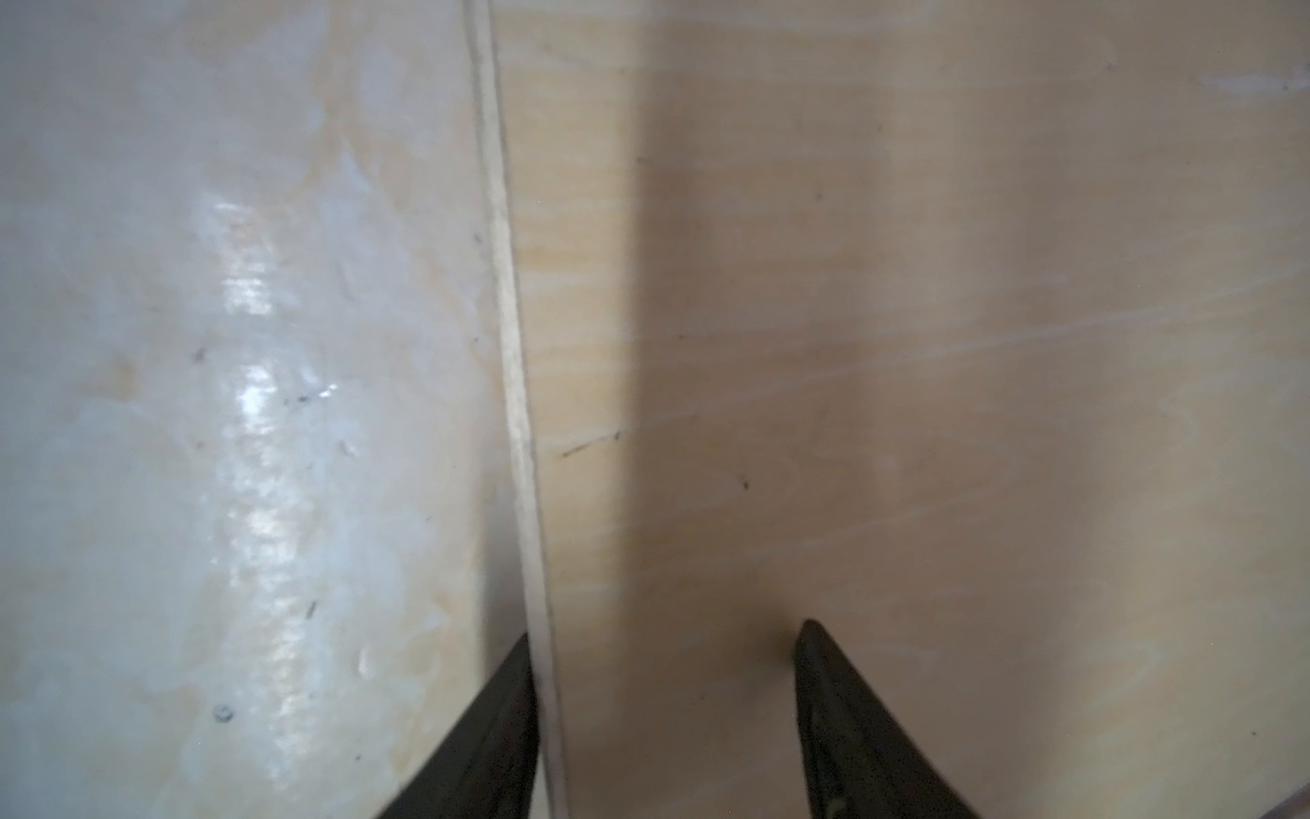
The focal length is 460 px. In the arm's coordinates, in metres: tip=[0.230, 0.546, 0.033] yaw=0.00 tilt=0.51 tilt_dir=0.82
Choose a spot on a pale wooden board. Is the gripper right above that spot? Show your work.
Pale wooden board: at (911, 248)
Going straight down, the gripper lands at: (658, 658)
Gap right in the picture: about 0.055 m
Gap up in the picture: about 0.082 m
Picture right, in the arm's axes = (cos(yaw), sin(yaw)) = (cos(0.00), sin(0.00)) = (1.000, 0.000)
Picture up, in the arm's axes = (-sin(yaw), cos(yaw)) = (0.000, 1.000)
Move = gap right * picture right + gap up * picture up = 0.055 * (1.000, 0.000) + 0.082 * (0.000, 1.000) = (0.055, 0.082) m
New position = tip + move = (0.230, 0.546) + (0.055, 0.082) = (0.285, 0.628) m
Distance to move = sqrt(0.055^2 + 0.082^2) = 0.099 m
Lined up (within 0.02 m)? 0.099 >= 0.02, so no
